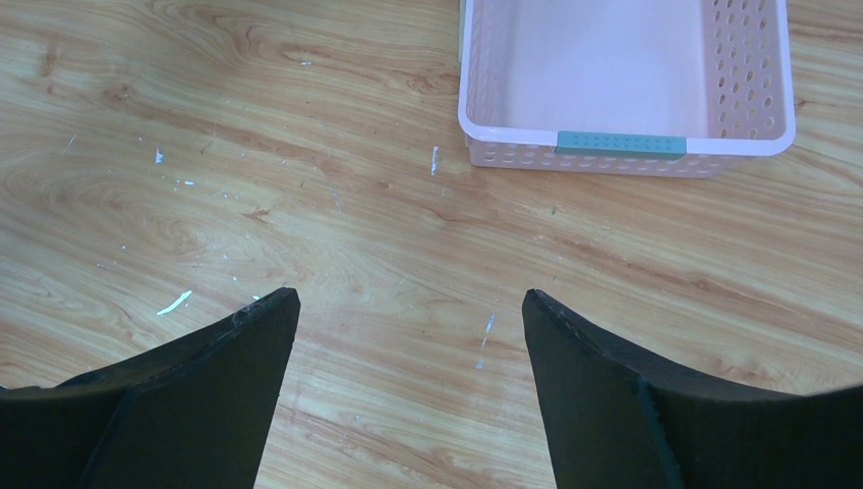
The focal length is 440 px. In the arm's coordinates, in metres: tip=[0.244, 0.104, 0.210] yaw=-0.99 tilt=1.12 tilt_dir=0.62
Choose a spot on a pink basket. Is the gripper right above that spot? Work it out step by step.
Pink basket: pixel (624, 87)
Going straight down, the gripper lands at: (443, 330)
Error right in the picture ≈ 0.155 m
Error up in the picture ≈ 0.202 m
Picture right, in the arm's axes = (cos(yaw), sin(yaw)) = (cos(-0.99), sin(-0.99)) = (0.549, -0.836)
Picture up, in the arm's axes = (-sin(yaw), cos(yaw)) = (0.836, 0.549)
Move = error right × picture right + error up × picture up = 0.155 × (0.549, -0.836) + 0.202 × (0.836, 0.549) = (0.254, -0.019) m
Target = tip + move = (0.244, 0.104) + (0.254, -0.019) = (0.498, 0.085) m
Distance to move = √(0.254² + (-0.019)²) = 0.255 m
Lined up (within 0.02 m)? 0.255 ≥ 0.02, so no
